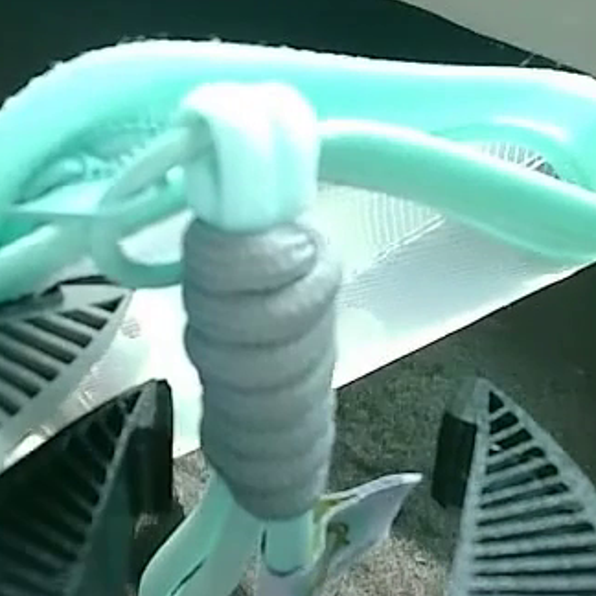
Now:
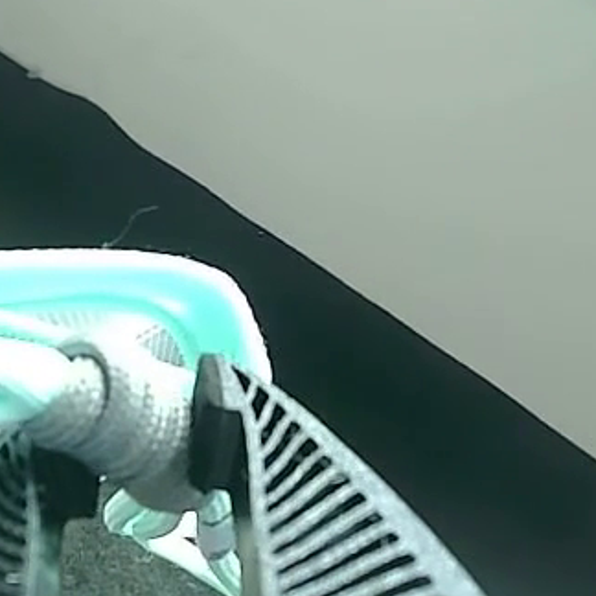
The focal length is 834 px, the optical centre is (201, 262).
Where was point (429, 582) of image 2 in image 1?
on the gripper
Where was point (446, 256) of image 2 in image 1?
out of view
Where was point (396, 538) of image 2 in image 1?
on the gripper
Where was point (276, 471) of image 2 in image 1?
on the gripper
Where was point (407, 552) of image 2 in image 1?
on the gripper
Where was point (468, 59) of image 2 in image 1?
out of view
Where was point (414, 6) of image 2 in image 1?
out of view
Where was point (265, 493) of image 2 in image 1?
on the gripper
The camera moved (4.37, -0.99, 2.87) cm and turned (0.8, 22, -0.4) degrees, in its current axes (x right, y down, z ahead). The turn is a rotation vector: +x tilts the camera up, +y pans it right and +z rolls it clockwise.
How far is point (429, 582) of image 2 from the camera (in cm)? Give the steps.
Same point in image 1: it moves with the camera, so can't triangulate
Depth ≈ 9.0 cm
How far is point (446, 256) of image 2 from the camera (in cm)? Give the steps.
Same point in image 1: out of view, so can't triangulate
Depth ≈ 44.4 cm
